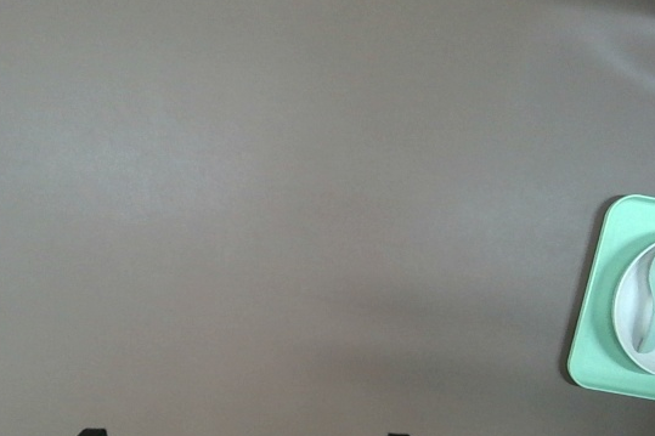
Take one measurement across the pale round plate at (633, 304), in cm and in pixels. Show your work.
Real size ≈ 14.5 cm
Edges: (637, 256), (637, 364)
Size in pixels = 364 − 256 = 108 px
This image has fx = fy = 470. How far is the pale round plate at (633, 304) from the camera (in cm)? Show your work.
Distance from the camera = focal length × real size ÷ size in pixels = 470 × 14.5 ÷ 108 = 63.1 cm
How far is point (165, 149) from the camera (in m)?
0.615
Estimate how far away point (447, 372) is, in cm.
64.7
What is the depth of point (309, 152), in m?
0.616
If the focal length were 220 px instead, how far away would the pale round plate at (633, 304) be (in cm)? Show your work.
Distance from the camera = focal length × real size ÷ size in pixels = 220 × 14.5 ÷ 108 = 29.5 cm
